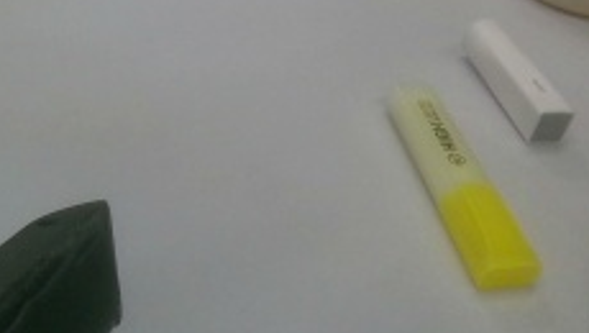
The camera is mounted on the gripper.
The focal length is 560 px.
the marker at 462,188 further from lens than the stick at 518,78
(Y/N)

N

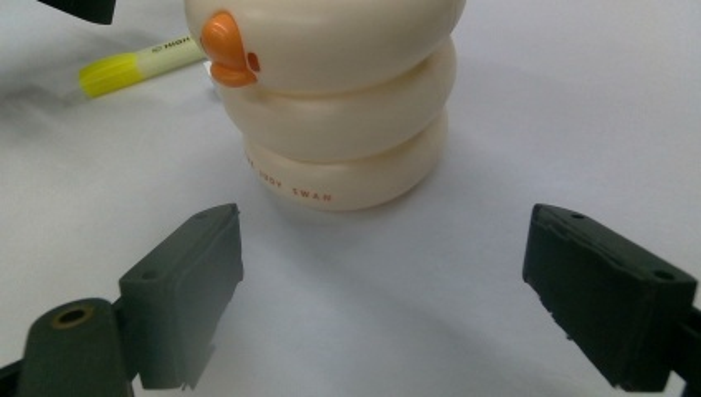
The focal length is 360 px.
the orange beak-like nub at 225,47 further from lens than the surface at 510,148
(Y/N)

N

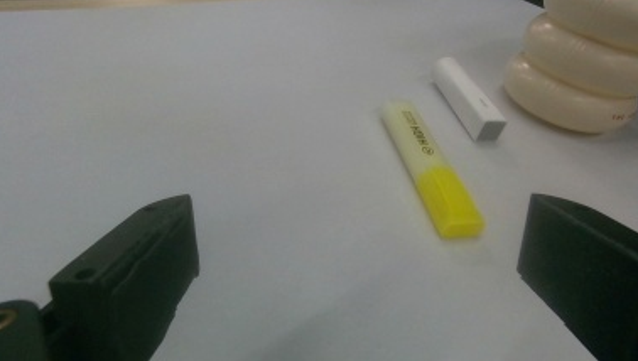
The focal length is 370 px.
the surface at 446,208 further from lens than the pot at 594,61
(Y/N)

N

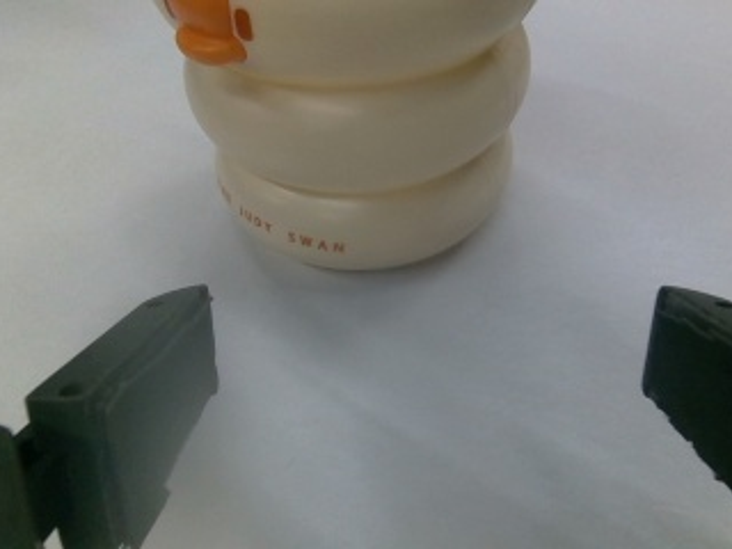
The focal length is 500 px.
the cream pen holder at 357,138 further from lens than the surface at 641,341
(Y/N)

N

